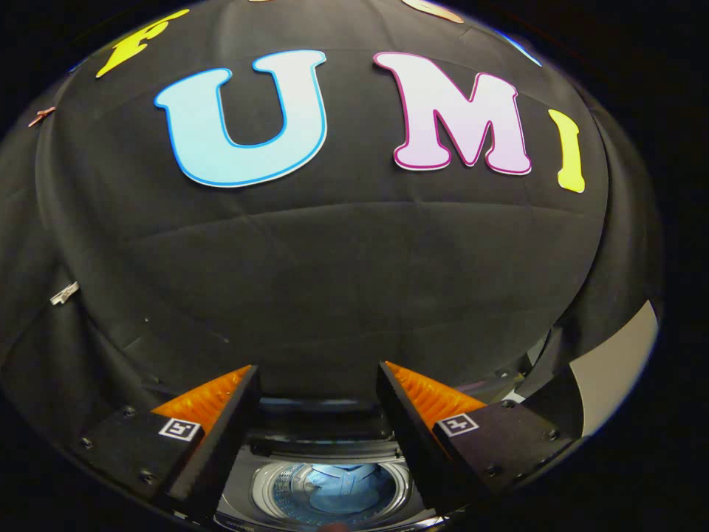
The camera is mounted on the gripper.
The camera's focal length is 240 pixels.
* **depth of the surface at (459, 113):** 34.2 centimeters
* **the surface at (235, 138) distance from viewpoint:** 33.2 centimeters
* **camera-nearest of the surface at (519, 285) and the surface at (179, 290):** The surface at (179, 290)
* **the surface at (239, 108)-to-surface at (176, 283) depth gap:** 17.6 centimeters
* **the surface at (233, 145) z-depth:** 33.8 centimeters
